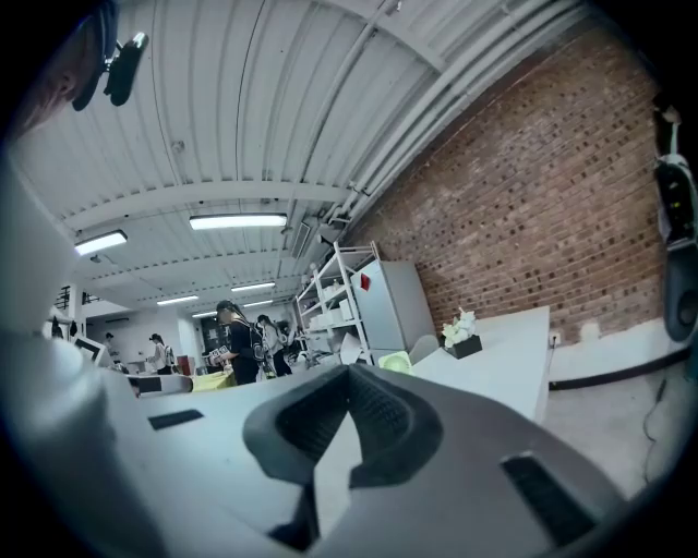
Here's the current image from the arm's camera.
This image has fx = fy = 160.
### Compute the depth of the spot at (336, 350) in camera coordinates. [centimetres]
238.6 centimetres

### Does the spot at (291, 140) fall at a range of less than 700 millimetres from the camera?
nope

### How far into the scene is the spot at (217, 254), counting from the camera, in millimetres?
2869 millimetres

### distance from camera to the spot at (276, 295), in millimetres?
4986 millimetres

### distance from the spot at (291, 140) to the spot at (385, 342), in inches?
91.7 inches

